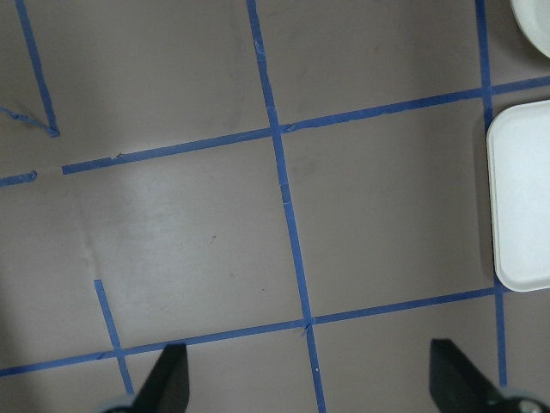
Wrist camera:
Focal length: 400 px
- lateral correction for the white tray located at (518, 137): Right
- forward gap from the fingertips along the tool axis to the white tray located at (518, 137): 30.4 cm
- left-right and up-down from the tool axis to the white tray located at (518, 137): Right 26.0 cm, up 10.3 cm
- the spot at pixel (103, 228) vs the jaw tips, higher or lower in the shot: Higher
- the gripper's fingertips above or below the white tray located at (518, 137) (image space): Below
